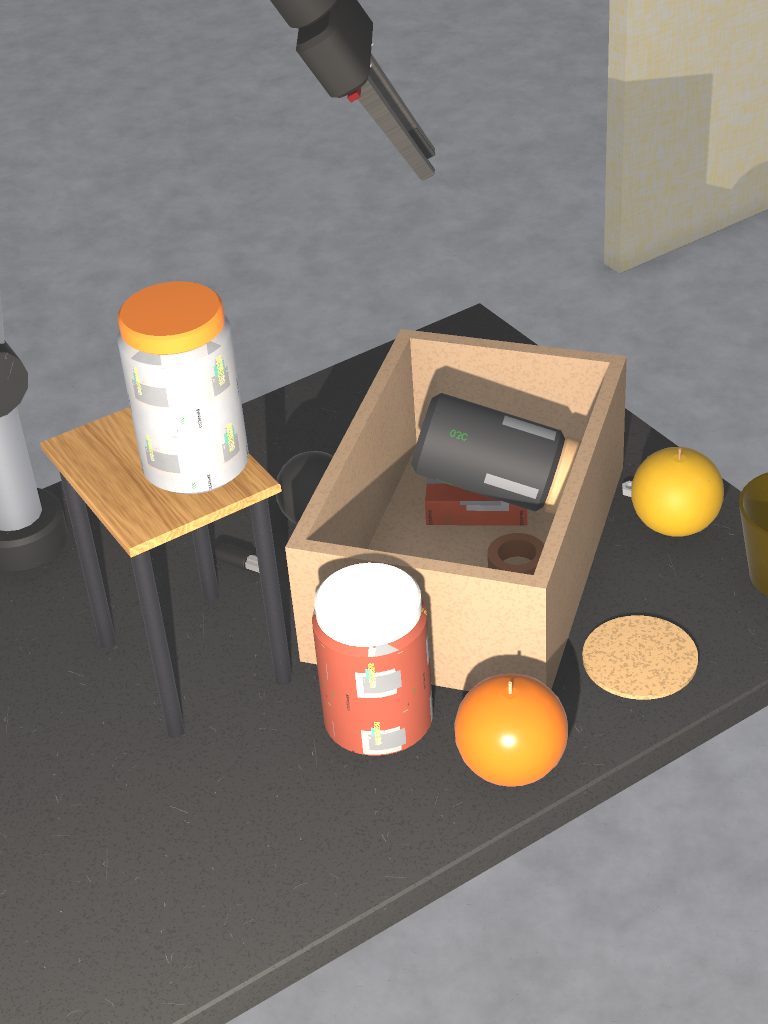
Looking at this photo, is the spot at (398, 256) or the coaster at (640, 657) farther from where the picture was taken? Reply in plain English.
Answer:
I'd go with the spot at (398, 256).
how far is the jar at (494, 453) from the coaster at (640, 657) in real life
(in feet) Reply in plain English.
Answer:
roughly 0.7 ft
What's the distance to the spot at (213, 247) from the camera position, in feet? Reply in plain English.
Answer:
10.5 ft, roughly.
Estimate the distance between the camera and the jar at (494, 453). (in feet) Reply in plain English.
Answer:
Roughly 4.6 ft.
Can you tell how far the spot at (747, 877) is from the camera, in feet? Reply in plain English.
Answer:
That's 6.6 ft.
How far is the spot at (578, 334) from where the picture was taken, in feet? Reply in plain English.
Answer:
The depth is 9.5 ft.
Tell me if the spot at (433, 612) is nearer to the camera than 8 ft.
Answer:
Yes.
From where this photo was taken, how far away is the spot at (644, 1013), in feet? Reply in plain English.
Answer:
About 6.1 ft from the camera.
